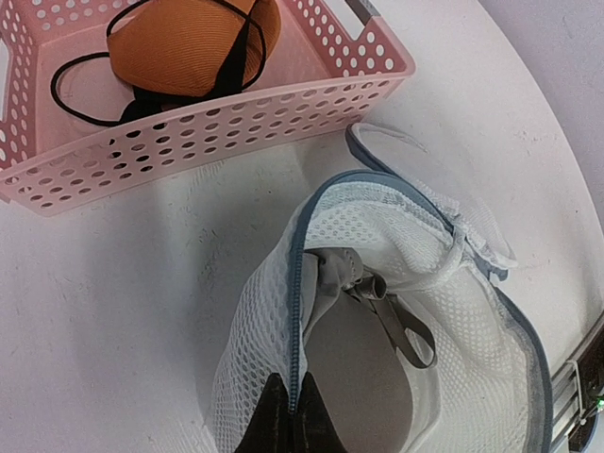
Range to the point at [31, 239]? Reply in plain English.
Maybe 17.9 cm.
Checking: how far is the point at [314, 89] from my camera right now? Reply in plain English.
That's 17.1 cm.
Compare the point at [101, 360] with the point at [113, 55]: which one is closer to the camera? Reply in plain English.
The point at [101, 360], by the look of it.
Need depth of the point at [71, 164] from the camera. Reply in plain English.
I'd say 14.4 cm.
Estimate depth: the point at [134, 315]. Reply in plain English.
It's roughly 18.7 cm from the lens.
